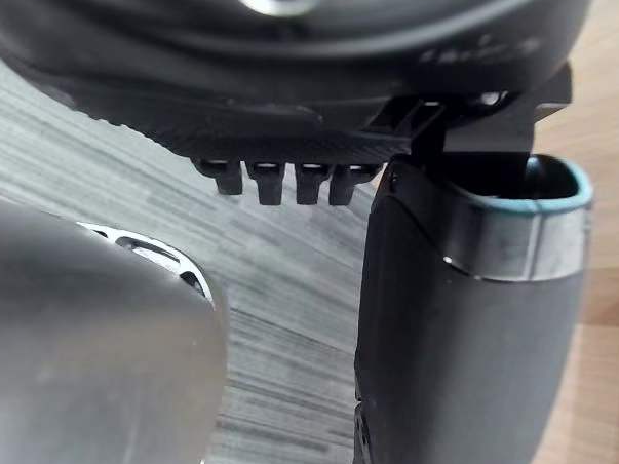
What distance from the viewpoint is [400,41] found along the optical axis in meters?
0.038

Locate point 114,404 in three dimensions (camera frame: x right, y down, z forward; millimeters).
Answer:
(-71, 63, 111)

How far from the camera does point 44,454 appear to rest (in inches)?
3.14

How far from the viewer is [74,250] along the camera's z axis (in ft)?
0.408

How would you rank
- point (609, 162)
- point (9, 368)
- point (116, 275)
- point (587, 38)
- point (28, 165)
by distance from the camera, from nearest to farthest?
point (9, 368)
point (116, 275)
point (587, 38)
point (609, 162)
point (28, 165)

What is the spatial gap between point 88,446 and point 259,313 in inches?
20.88

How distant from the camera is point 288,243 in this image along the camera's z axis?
0.665m

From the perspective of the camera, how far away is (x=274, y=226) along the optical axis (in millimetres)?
655

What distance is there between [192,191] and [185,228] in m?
0.072

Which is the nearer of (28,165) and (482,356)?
(482,356)

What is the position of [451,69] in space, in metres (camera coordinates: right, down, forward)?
(0.019, -0.022, 0.042)

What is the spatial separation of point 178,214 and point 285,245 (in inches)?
8.61

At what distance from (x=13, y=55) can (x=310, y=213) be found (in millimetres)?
655

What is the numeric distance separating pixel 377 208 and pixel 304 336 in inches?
25.06

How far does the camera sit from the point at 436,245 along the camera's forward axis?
1.80 inches

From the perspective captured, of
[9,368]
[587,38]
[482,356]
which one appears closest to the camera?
[482,356]

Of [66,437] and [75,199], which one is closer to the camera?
[66,437]

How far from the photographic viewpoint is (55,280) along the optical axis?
0.352ft

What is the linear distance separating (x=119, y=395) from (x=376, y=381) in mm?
106

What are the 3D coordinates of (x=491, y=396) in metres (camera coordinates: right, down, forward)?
(0.028, 0.025, 0.046)

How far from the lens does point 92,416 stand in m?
0.100

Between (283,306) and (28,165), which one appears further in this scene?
(283,306)

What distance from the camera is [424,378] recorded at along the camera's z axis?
49 millimetres
